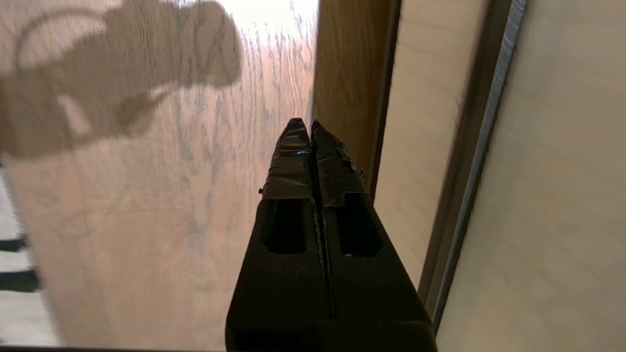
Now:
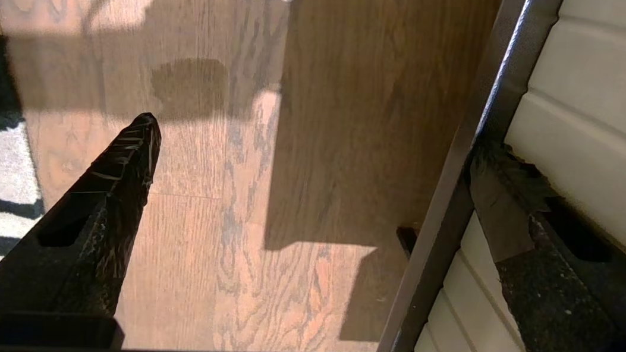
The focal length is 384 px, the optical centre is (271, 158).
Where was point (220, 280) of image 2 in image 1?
[193, 282]
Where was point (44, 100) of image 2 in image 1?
[16, 145]
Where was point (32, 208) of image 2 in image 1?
[16, 242]
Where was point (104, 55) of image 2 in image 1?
[66, 101]
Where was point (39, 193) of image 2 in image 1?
[21, 228]
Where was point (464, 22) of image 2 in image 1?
[353, 39]
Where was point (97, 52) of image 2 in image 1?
[58, 98]
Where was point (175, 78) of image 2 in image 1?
[129, 112]
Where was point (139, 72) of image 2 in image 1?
[97, 111]
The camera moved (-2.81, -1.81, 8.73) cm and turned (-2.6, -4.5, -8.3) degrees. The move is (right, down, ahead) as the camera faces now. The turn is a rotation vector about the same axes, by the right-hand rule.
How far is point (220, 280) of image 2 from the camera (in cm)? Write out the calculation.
Match in image 1: (193, 282)
Lens distortion: small
Corrected for the turn = (193, 282) rotated by (2.6, 4.5, 8.3) degrees = (209, 251)
Parallax in y = 251 − 280 = -29 px
Pixels from centre = 251 − 158 = 93 px
Depth = (focal length × move down − pixels from centre × move ahead) / parallax = (384 × (-1.81) − 93 × 8.73) / (-29) = (-695.04 − 811.89) / (-29) = -1506.93 / (-29) = 52.0 cm
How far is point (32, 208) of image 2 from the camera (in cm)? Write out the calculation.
Match in image 1: (16, 242)
Lens distortion: small
Corrected for the turn = (16, 242) rotated by (2.6, 4.5, 8.3) degrees = (51, 187)
Parallax in y = 187 − 208 = -21 px
Pixels from centre = 187 − 158 = 29 px
Depth = (focal length × move down − pixels from centre × move ahead) / parallax = (384 × (-1.81) − 29 × 8.73) / (-21) = (-695.04 − 253.17) / (-21) = -948.21 / (-21) = 45.2 cm
